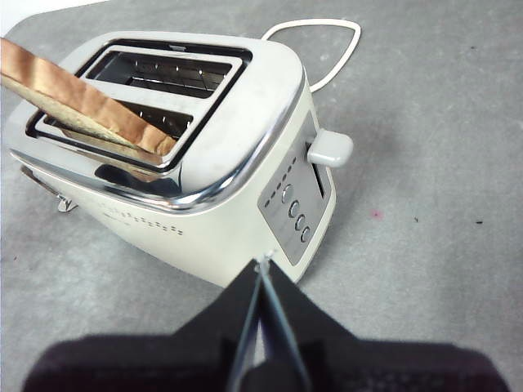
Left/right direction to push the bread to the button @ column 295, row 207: right.
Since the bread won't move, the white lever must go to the left in the image to meet it.
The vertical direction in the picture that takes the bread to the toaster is down.
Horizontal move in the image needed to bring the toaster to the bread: left.
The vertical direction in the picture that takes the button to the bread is up.
